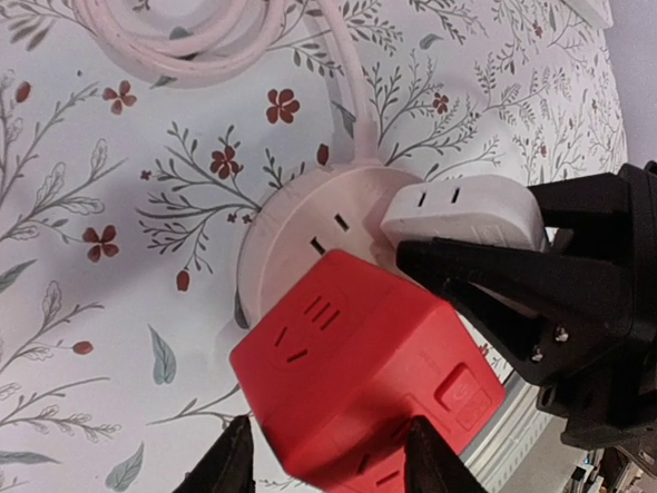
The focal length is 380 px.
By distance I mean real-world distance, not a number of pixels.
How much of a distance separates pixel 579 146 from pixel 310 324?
377mm

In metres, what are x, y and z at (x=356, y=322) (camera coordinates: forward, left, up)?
(0.100, -0.008, -0.020)

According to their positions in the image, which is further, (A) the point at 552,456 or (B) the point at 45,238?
(A) the point at 552,456

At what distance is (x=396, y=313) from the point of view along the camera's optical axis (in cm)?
9.4

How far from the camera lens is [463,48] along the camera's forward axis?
21.6cm

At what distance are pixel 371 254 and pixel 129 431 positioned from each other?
0.13 metres

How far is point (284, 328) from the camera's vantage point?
11.7 centimetres

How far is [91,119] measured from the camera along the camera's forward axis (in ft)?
0.38

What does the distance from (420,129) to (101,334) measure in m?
0.19

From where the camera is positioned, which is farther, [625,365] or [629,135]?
[629,135]

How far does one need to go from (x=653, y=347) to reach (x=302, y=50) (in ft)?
0.58

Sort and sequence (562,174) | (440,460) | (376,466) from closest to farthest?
1. (440,460)
2. (376,466)
3. (562,174)

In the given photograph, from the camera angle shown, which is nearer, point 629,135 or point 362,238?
point 362,238

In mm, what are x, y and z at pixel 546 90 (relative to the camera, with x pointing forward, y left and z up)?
(283, -196, 139)

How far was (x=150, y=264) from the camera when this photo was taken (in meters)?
0.14

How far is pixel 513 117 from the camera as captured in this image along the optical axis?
0.836 ft

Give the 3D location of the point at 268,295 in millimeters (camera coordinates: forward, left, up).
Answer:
(132, 21, -17)

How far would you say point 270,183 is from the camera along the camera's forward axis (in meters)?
0.16

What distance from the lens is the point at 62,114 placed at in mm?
108

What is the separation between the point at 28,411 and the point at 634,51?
75.5 centimetres

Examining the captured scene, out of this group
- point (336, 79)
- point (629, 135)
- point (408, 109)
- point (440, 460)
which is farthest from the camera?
point (629, 135)

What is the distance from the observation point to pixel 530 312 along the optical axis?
121mm

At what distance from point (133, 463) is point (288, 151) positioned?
0.16 meters
